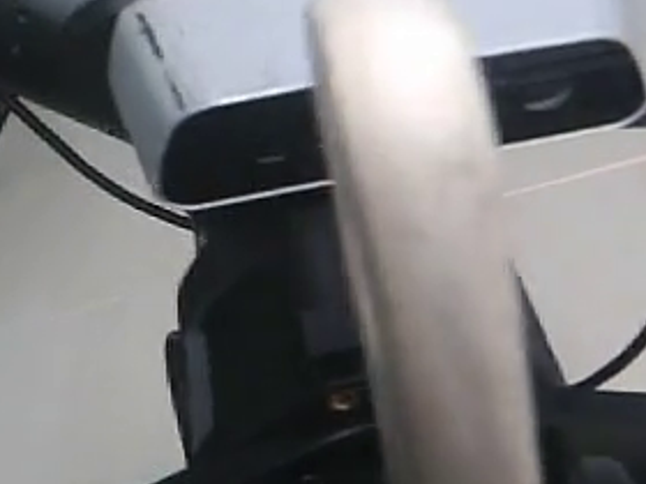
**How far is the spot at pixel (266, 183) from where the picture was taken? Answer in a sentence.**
I'd estimate 175 millimetres.

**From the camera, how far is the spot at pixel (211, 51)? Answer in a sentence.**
The camera is 158 millimetres from the spot at pixel (211, 51).

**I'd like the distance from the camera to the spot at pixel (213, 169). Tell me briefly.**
Roughly 168 millimetres from the viewpoint.

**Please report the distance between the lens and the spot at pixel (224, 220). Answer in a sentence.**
The camera is 212 millimetres from the spot at pixel (224, 220).

